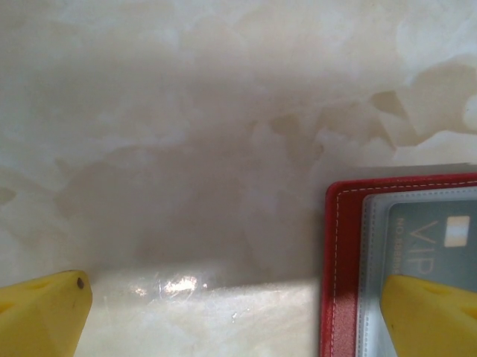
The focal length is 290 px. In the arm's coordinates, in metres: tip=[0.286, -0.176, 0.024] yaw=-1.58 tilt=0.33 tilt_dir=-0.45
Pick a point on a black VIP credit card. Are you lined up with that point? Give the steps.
Black VIP credit card: at (431, 242)
Where the gripper would land: (231, 270)
Offset right in the picture ≈ 0.069 m
Offset up in the picture ≈ 0.012 m
Picture right, in the arm's axes = (cos(yaw), sin(yaw)) = (cos(-1.58), sin(-1.58)) = (-0.009, -1.000)
Picture up, in the arm's axes = (-sin(yaw), cos(yaw)) = (1.000, -0.009)
Move = offset right × picture right + offset up × picture up = 0.069 × (-0.009, -1.000) + 0.012 × (1.000, -0.009) = (0.011, -0.069) m
Target = tip + move = (0.286, -0.176) + (0.011, -0.069) = (0.297, -0.245) m
Distance to move = √(0.011² + (-0.069)²) = 0.070 m
Lined up (within 0.02 m)? 0.070 ≥ 0.02, so no
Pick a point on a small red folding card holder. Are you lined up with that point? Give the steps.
Small red folding card holder: at (345, 196)
Where the gripper would land: (231, 270)
Offset right in the picture ≈ 0.038 m
Offset up in the picture ≈ 0.028 m
Picture right, in the arm's axes = (cos(yaw), sin(yaw)) = (cos(-1.58), sin(-1.58)) = (-0.009, -1.000)
Picture up, in the arm's axes = (-sin(yaw), cos(yaw)) = (1.000, -0.009)
Move = offset right × picture right + offset up × picture up = 0.038 × (-0.009, -1.000) + 0.028 × (1.000, -0.009) = (0.028, -0.038) m
Target = tip + move = (0.286, -0.176) + (0.028, -0.038) = (0.314, -0.214) m
Distance to move = √(0.028² + (-0.038)²) = 0.047 m
Lined up (within 0.02 m)? 0.047 ≥ 0.02, so no
